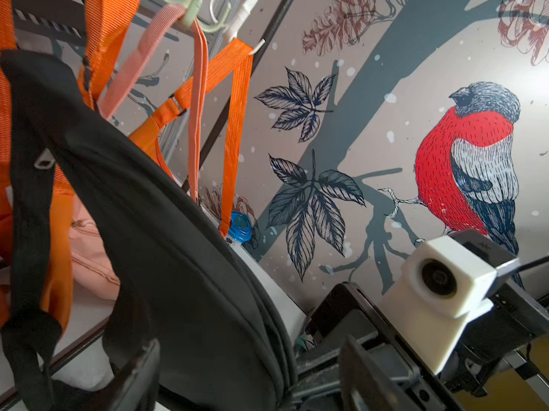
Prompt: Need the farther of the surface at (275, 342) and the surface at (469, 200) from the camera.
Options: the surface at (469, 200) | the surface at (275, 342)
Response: the surface at (469, 200)

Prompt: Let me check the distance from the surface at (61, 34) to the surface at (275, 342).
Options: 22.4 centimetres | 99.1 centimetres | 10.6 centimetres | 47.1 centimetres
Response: 47.1 centimetres

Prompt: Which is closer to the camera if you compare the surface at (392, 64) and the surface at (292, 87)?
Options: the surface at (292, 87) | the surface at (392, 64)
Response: the surface at (392, 64)

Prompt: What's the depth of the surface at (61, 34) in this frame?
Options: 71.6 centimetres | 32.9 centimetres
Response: 32.9 centimetres

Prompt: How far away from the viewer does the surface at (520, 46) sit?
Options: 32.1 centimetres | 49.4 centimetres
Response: 49.4 centimetres

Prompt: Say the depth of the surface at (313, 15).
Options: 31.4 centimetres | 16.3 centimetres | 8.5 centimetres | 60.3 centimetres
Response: 60.3 centimetres

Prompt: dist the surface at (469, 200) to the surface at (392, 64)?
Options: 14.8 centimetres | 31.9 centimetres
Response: 31.9 centimetres

